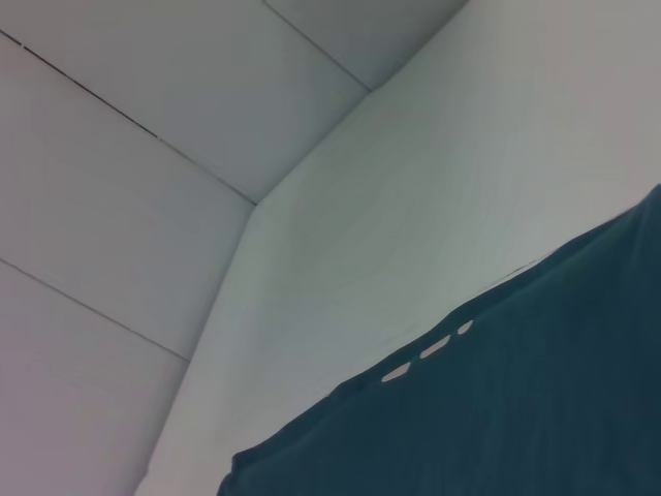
Operator: How far off is the spot at <623, 350> from whoever took this picture (cm)?
Robot: Seen from the camera, the spot at <623, 350> lies at a depth of 33.1 cm.
Operator: depth of the shirt at pixel <517, 424>
Use cm.
Robot: The depth at the shirt at pixel <517, 424> is 36.4 cm.
Operator: how far between the shirt at pixel <517, 424> and the spot at <46, 247>
Use cm.
Robot: As the crow flies, the shirt at pixel <517, 424> to the spot at <46, 247> is 88.6 cm.
Operator: Give the depth of the spot at <530, 255> relative to the camera. Use cm.
Robot: In camera coordinates, the spot at <530, 255> has a depth of 44.5 cm.
